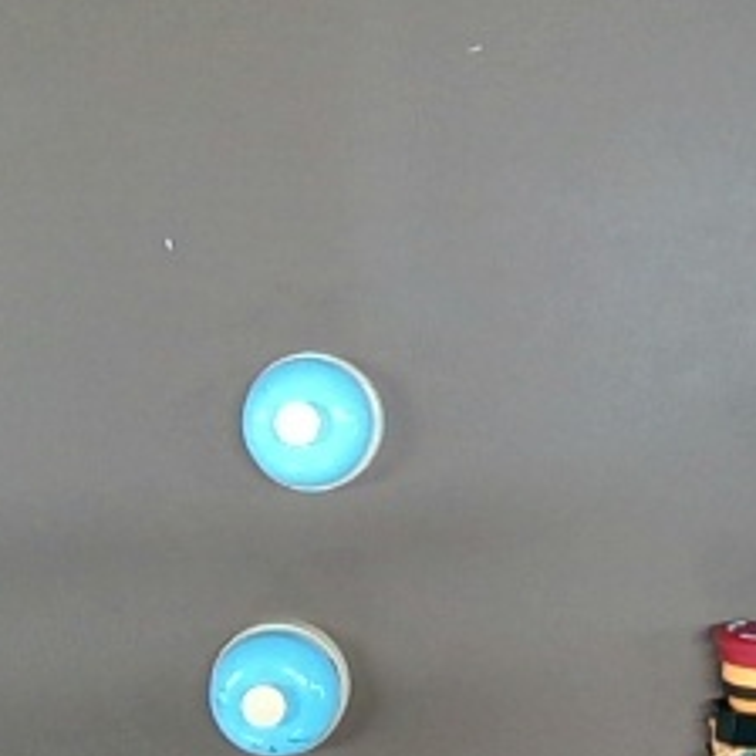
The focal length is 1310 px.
How wide do my fingers need to spread to hold the light blue dome-shaped bell at (312, 416) in centimetres? Number only.
6.0
